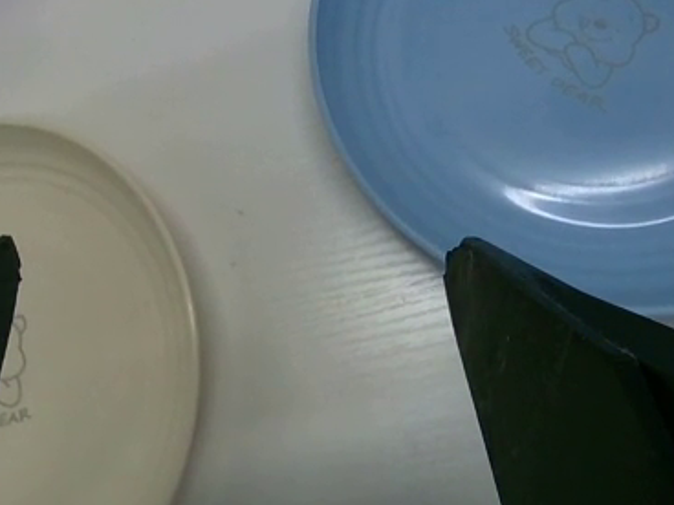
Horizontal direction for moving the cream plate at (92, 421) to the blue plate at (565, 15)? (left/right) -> Right.
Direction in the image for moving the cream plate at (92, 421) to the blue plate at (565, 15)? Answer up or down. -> Up.
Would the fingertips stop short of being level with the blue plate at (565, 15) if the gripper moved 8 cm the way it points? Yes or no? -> Yes.
